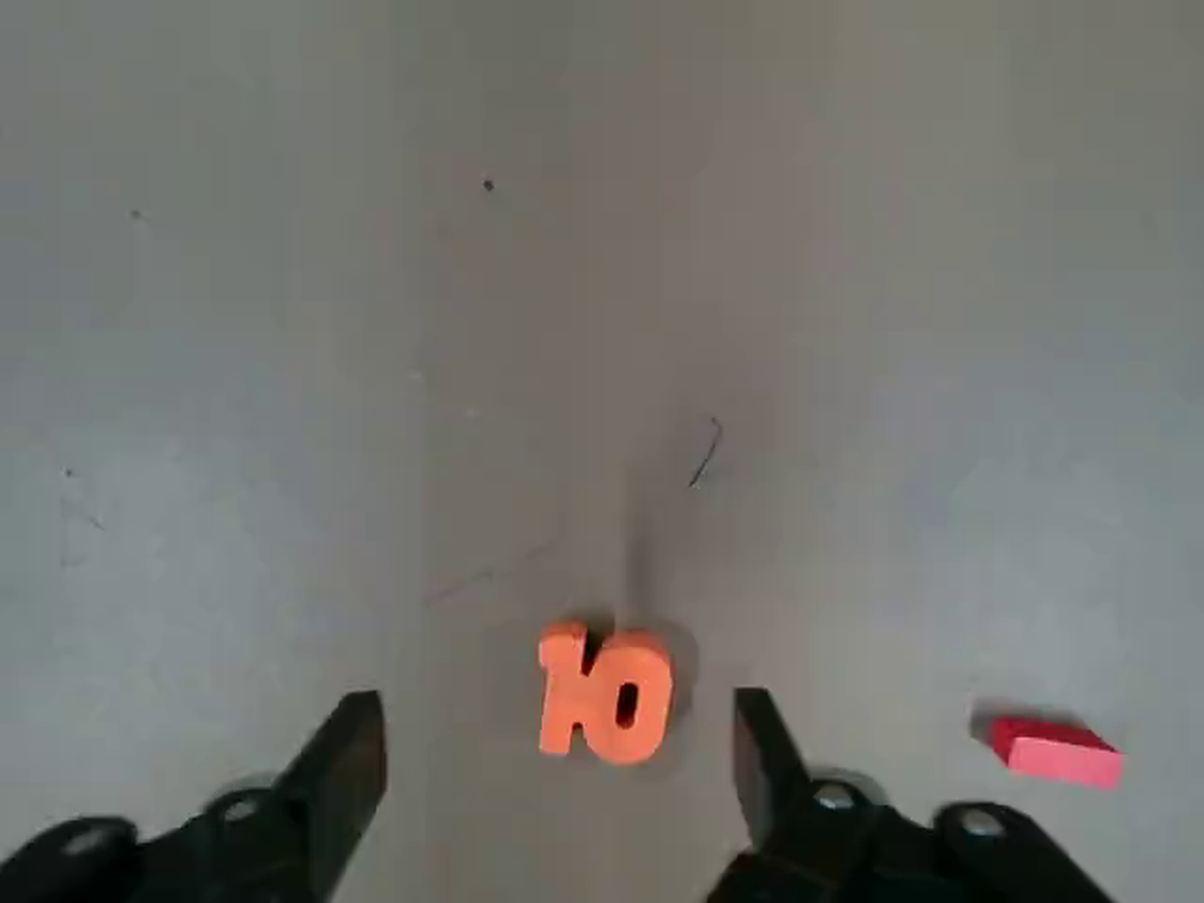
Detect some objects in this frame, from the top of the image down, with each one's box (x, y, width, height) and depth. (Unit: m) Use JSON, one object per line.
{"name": "orange letter toy", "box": [538, 623, 135, 143], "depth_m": 0.218}
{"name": "red block", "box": [990, 717, 133, 71], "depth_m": 0.209}

